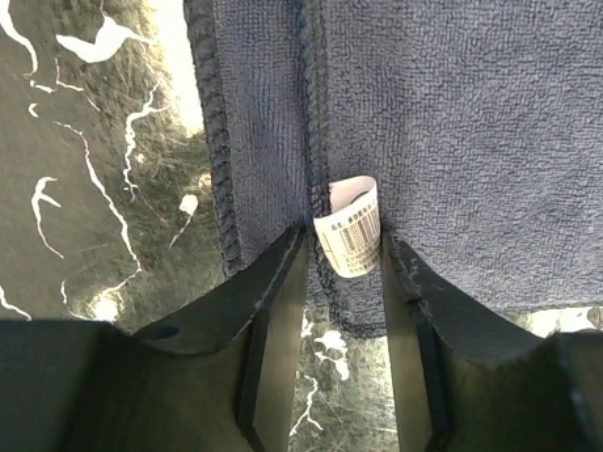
Operator: Please work out how wide the small white tag is. No need to be exact.
Robot: 2 centimeters
Operator: From this vantage point, how far off is the towel? No need to be exact.
Robot: I'd estimate 12 centimeters.
